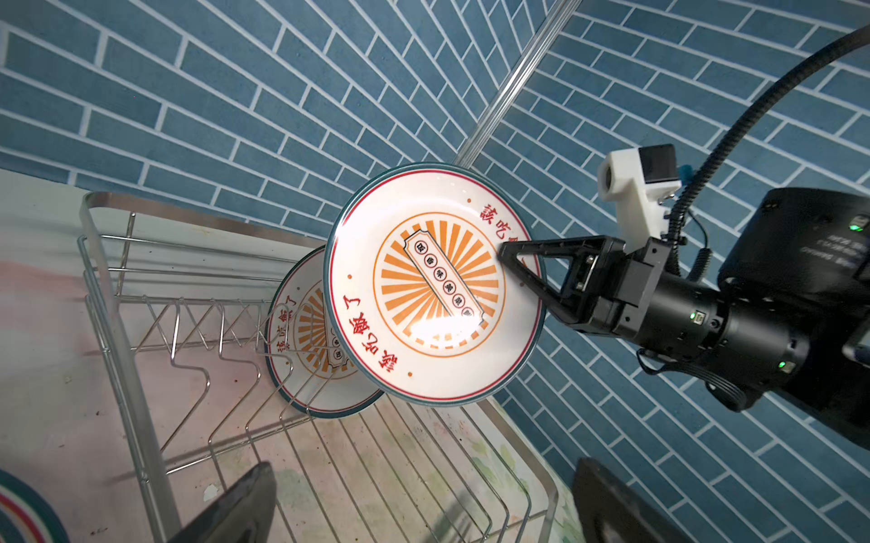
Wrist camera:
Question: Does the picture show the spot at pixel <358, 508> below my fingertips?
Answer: Yes.

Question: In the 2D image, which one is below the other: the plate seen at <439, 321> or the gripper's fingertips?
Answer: The gripper's fingertips.

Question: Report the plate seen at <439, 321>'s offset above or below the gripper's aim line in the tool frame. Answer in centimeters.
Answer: Down: 4.4 centimeters.

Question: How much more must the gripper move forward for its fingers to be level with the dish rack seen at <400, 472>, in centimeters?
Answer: Roughly 17.5 centimeters.

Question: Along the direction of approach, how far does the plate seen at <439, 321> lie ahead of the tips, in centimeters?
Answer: Roughly 15.7 centimeters.

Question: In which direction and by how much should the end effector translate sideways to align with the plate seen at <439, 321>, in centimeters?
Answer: Right: 1.6 centimeters.

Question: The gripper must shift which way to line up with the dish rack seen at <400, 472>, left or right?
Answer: Left.

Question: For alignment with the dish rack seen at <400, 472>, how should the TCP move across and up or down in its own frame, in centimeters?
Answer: Left: 2.4 centimeters and down: 24.7 centimeters.

